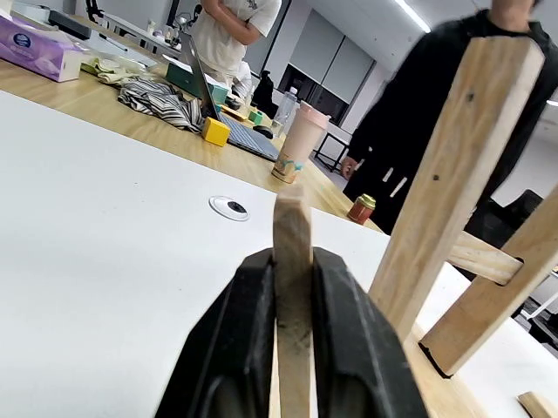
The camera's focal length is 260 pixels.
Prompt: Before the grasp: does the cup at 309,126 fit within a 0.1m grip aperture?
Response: yes

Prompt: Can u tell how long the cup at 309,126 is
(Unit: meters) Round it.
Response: about 0.19m

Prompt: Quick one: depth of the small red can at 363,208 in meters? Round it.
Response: about 0.66m

